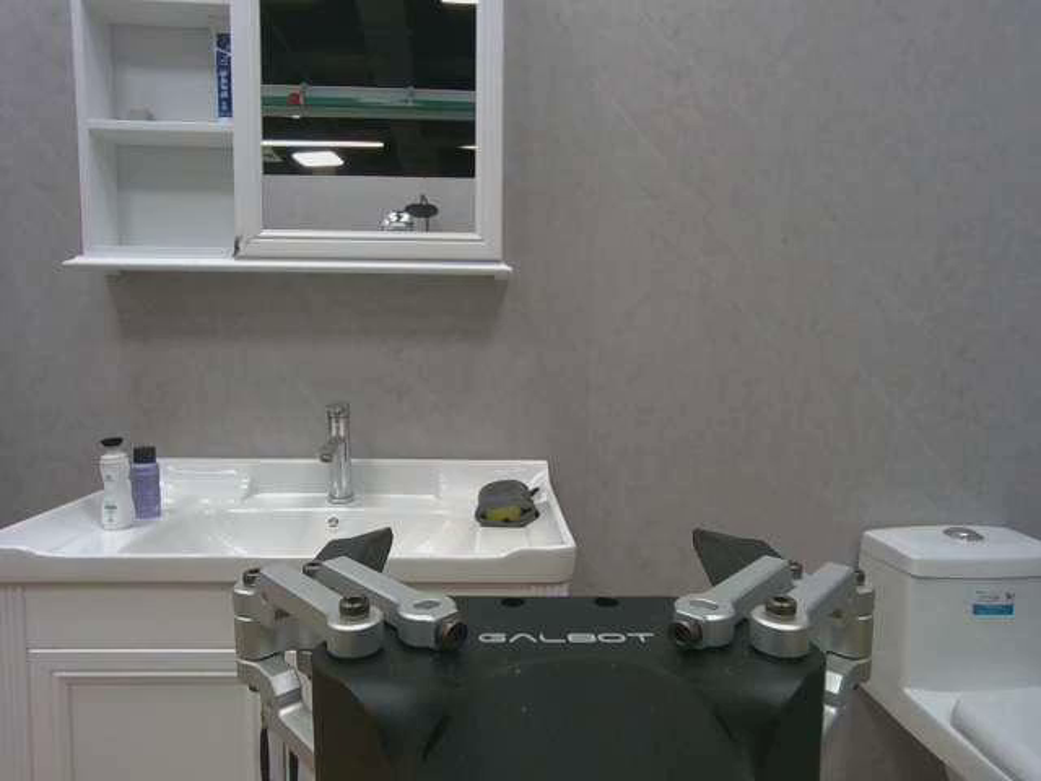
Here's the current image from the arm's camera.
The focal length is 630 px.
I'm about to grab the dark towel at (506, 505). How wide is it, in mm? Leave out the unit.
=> 98
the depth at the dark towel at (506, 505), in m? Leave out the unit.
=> 1.067
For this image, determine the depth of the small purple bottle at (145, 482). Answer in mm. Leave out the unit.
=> 1060
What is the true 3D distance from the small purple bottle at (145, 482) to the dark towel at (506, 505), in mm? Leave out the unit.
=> 611
